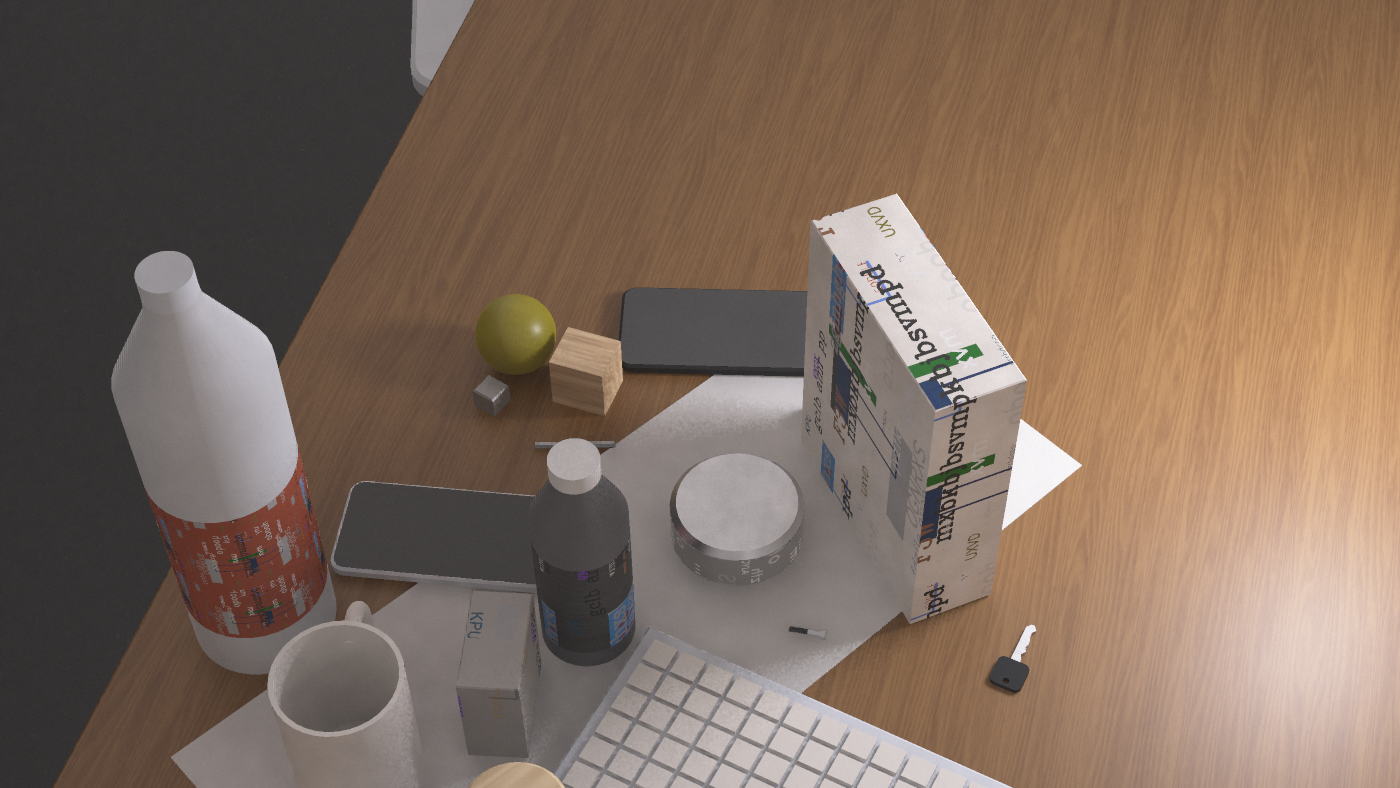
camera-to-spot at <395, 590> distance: 1.33 metres
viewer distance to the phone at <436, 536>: 1.34 metres
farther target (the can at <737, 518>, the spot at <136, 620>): The spot at <136, 620>
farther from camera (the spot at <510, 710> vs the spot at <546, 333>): The spot at <546, 333>
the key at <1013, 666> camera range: 1.28 metres
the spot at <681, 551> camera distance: 1.32 metres
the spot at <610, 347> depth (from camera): 1.40 metres
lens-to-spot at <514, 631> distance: 1.21 metres
